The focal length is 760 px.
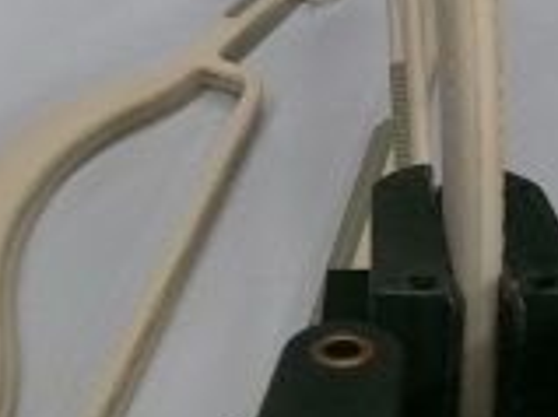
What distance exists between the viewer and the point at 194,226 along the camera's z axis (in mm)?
256

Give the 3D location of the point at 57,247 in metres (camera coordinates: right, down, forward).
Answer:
(-0.068, 0.012, 0.249)

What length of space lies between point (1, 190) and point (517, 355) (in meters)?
0.212

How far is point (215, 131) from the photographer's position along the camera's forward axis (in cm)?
28.4

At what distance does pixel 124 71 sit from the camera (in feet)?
0.974

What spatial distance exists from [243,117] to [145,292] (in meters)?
0.077

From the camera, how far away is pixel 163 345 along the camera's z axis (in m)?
0.234

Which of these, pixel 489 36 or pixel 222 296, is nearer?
pixel 489 36

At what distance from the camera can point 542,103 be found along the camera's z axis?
1.026ft

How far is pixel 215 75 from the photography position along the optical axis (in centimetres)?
29.6

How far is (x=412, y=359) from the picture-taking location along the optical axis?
8.1 cm

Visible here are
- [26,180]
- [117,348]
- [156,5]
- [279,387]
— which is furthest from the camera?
[156,5]

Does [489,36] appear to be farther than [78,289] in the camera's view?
No

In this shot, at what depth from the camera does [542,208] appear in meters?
0.095

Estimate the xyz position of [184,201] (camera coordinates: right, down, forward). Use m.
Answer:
(-0.031, -0.003, 0.265)

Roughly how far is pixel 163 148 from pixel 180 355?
3.14 inches

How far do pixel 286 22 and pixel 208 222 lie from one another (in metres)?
0.108

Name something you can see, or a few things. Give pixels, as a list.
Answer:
- cream hanger (468, 117)
